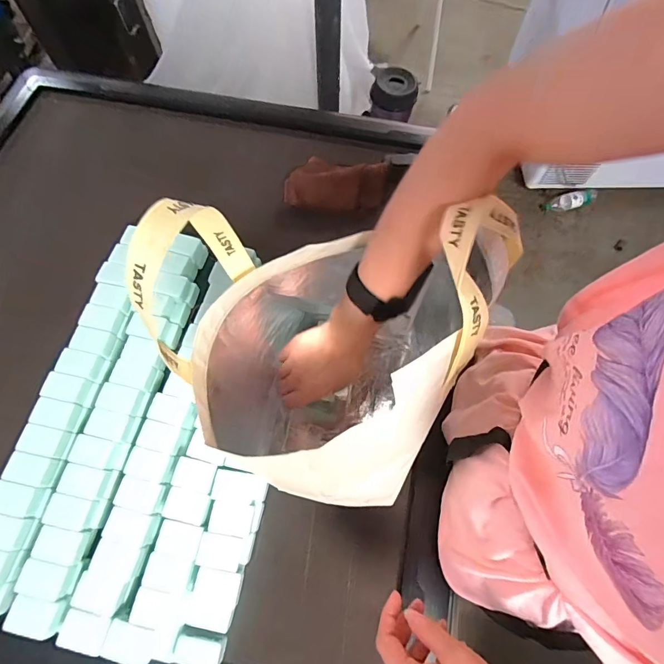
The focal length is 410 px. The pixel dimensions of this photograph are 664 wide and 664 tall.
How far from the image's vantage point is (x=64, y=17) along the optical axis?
1.43m

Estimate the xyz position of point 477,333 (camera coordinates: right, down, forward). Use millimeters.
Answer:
(106, 1, 298)

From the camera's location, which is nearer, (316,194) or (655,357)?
(655,357)

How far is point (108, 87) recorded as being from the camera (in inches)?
33.17

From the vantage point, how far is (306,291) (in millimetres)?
455

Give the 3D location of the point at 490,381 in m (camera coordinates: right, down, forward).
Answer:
(0.174, 0.055, 0.445)

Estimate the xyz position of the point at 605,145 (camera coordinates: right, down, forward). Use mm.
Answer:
(149, -102, 221)

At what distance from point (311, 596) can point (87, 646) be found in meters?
0.24

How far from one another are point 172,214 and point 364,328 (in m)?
0.21

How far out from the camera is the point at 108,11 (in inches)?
55.22

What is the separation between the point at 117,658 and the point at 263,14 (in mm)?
1584

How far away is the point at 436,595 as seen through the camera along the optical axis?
480 millimetres

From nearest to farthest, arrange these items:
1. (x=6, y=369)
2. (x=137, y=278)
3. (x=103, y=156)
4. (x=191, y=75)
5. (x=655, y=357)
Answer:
(x=655, y=357) < (x=137, y=278) < (x=6, y=369) < (x=103, y=156) < (x=191, y=75)

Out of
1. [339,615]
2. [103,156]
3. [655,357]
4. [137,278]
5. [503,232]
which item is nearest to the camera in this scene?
[655,357]

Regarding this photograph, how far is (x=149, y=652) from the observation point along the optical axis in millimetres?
435

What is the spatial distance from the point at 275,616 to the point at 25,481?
346mm

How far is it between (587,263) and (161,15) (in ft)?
5.38

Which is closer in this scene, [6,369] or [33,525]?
[33,525]

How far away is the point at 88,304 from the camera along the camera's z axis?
0.60 metres

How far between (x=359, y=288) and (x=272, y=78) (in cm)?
137.9

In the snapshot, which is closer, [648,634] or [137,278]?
[648,634]

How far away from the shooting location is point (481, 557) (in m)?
0.40

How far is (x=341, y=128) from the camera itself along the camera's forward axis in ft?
2.61
